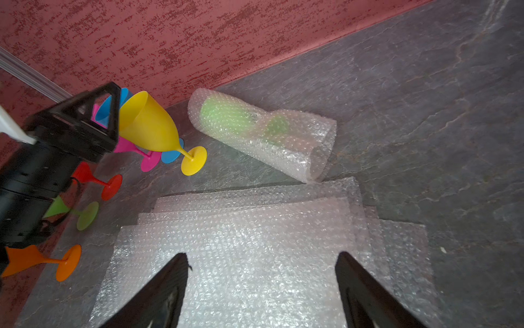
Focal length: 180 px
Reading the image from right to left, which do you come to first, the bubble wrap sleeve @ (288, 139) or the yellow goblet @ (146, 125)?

the bubble wrap sleeve

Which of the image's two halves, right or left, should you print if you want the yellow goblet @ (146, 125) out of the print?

right

